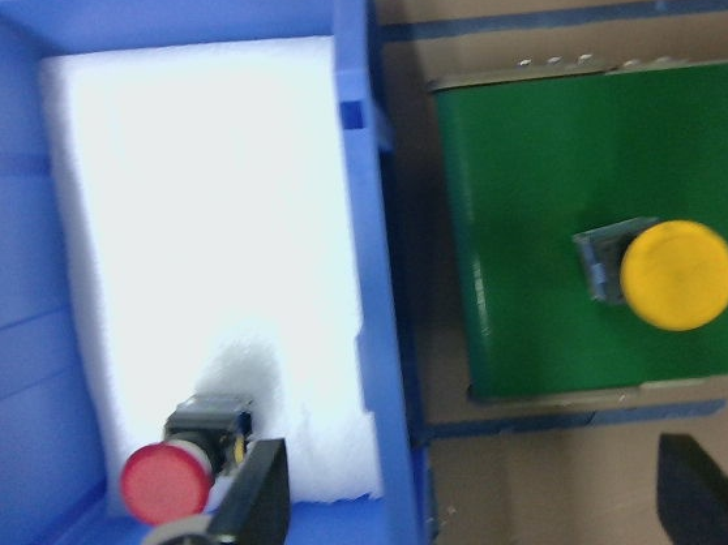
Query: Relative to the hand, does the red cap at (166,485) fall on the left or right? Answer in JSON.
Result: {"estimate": "left"}
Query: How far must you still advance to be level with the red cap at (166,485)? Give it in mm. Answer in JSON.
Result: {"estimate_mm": 92}
